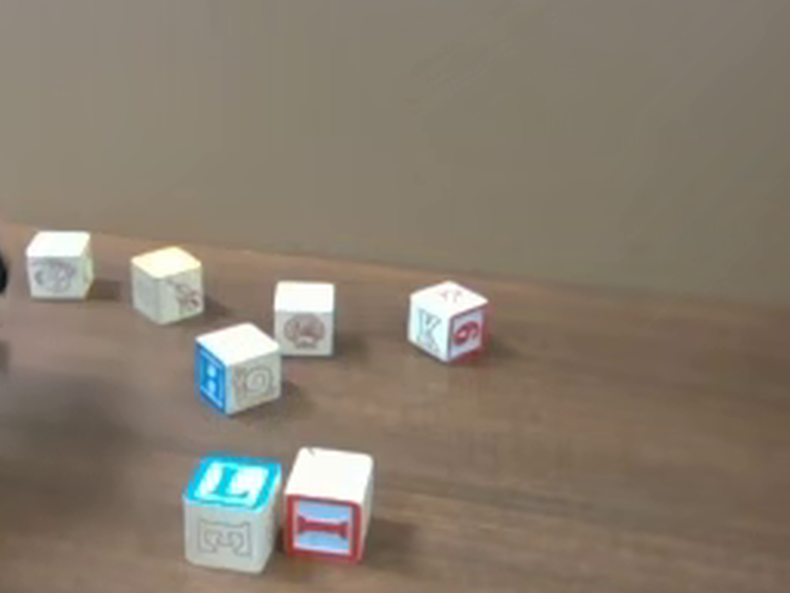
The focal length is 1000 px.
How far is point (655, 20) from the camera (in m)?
0.55
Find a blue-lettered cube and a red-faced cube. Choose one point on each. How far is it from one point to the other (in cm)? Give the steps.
Blue-lettered cube: at (236, 356), depth ≈ 46.8 cm
Red-faced cube: at (449, 310), depth ≈ 52.4 cm
Offset across the image ≈ 10.5 cm
Depth offset = 52.4 - 46.8 = 5.6 cm
Distance = √(offset across the image² + depth offset²) = √(10.5² + 5.6²) = 11.9 cm
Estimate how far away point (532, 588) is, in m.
0.38
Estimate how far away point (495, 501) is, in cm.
42.7
